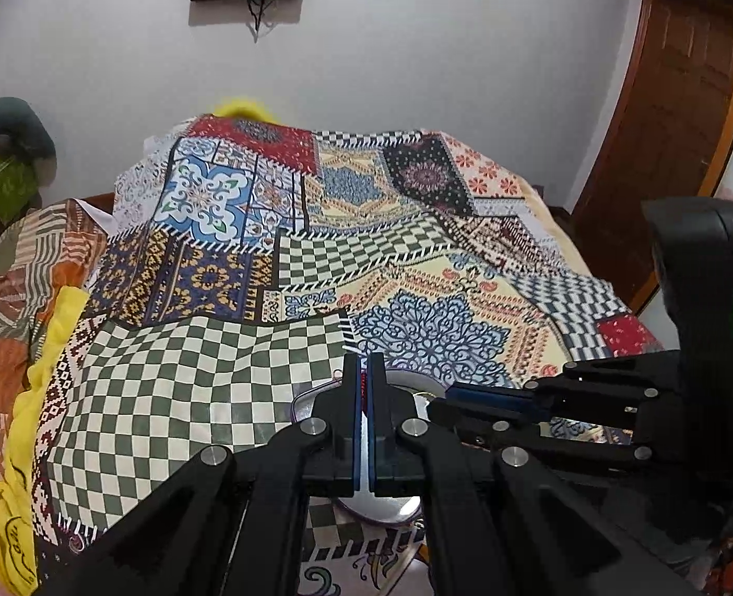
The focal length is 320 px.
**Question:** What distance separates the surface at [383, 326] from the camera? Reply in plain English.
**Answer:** The surface at [383, 326] is at a depth of 25.7cm.

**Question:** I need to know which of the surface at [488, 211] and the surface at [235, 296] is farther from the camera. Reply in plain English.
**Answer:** In this photo, of the surface at [488, 211] and the surface at [235, 296], the more distant one is the surface at [488, 211].

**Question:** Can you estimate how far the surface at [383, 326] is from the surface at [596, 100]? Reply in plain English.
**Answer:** Measured in 3D, the distance from the surface at [596, 100] to the surface at [383, 326] is 216.1cm.

